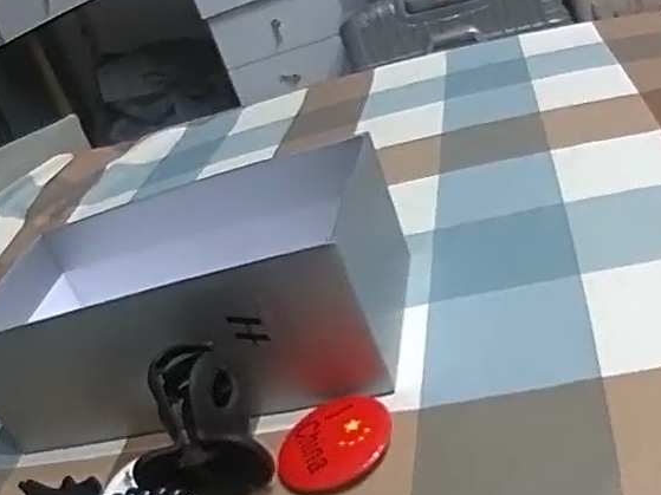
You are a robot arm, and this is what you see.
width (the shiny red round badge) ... 42 millimetres
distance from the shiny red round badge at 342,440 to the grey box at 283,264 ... 61 millimetres
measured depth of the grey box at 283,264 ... 229 millimetres
